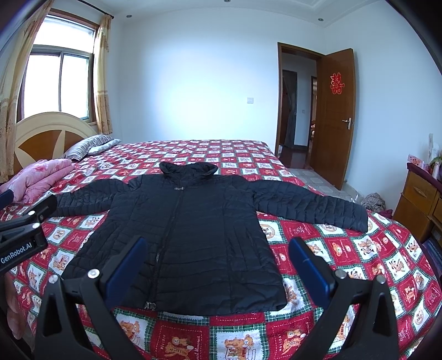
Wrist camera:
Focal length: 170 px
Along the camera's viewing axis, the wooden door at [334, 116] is 163.8 cm out.
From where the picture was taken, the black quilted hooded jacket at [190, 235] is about 34.1 cm away.
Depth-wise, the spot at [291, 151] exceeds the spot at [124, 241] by 324.9 cm.
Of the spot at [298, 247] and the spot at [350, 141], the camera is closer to the spot at [298, 247].
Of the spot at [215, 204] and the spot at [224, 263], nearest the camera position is the spot at [224, 263].
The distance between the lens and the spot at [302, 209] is 39.6 cm.
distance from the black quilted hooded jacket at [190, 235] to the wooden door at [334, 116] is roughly 228.4 cm
